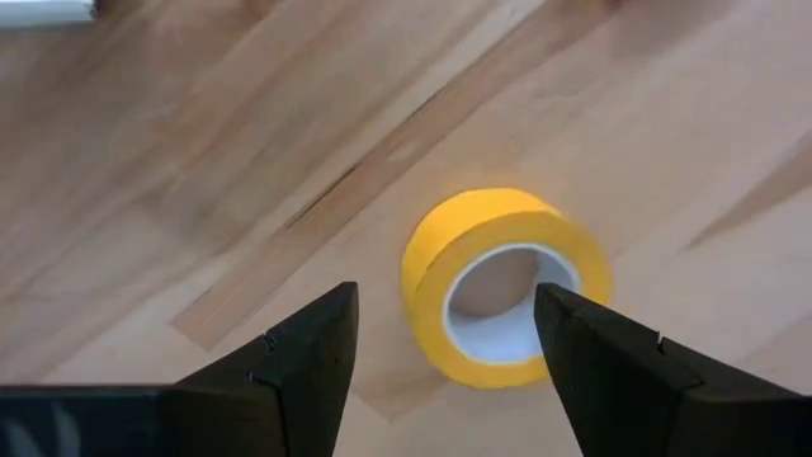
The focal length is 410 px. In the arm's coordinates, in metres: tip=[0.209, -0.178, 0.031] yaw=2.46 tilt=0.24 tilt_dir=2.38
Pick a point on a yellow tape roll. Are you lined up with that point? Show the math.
Yellow tape roll: at (508, 305)
Where the gripper would land: (434, 284)
Gap right in the picture ≈ 0.035 m
Gap up in the picture ≈ -0.022 m
Picture right, in the arm's axes = (cos(yaw), sin(yaw)) = (cos(2.46), sin(2.46)) = (-0.777, 0.630)
Picture up, in the arm's axes = (-sin(yaw), cos(yaw)) = (-0.630, -0.777)
Move = gap right · picture right + gap up · picture up = 0.035 · (-0.777, 0.630) + (-0.022) · (-0.630, -0.777) = (-0.013, 0.039) m
Target = tip + move = (0.209, -0.178) + (-0.013, 0.039) = (0.196, -0.139) m
Length of the move = √((-0.013)² + 0.039²) = 0.041 m
Lined up (within 0.02 m)? 0.041 ≥ 0.02, so no
